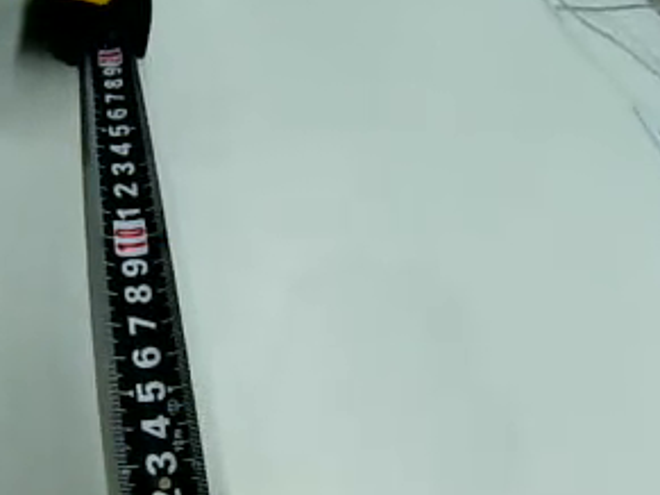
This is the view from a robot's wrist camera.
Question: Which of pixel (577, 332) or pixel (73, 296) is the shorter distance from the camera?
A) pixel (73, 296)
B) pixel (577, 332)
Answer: A

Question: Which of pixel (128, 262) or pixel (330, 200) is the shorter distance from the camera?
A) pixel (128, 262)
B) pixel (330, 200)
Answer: A

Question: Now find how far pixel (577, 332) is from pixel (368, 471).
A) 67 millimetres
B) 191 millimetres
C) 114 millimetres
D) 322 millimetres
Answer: C

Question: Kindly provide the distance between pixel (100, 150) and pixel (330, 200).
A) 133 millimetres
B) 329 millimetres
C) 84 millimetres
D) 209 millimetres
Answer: C

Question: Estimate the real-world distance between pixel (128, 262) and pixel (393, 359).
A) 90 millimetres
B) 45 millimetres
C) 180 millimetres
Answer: A

